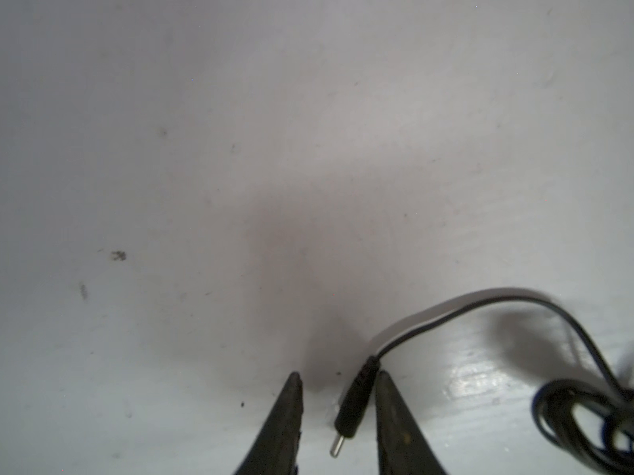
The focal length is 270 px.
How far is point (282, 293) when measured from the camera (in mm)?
102

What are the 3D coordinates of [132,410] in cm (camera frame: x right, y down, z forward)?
(-8.1, 7.2, 12.6)

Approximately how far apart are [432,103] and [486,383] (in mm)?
90

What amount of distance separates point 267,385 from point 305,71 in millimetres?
110

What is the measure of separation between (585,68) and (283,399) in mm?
125

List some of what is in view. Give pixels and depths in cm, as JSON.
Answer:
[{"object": "plug", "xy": [354, 405], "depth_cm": 9.7}]

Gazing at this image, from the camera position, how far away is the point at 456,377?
0.299 ft

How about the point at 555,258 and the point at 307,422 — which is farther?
the point at 307,422

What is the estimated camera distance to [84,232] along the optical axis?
0.120 m

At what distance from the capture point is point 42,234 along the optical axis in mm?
125

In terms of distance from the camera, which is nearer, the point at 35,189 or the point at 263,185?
the point at 263,185

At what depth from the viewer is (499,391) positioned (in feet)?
0.289

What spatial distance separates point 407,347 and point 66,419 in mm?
161

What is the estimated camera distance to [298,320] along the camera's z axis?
10.2 centimetres

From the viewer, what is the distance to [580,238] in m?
0.075

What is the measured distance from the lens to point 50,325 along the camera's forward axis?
0.131 meters

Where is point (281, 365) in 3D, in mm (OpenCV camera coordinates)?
(-13, 47, 107)
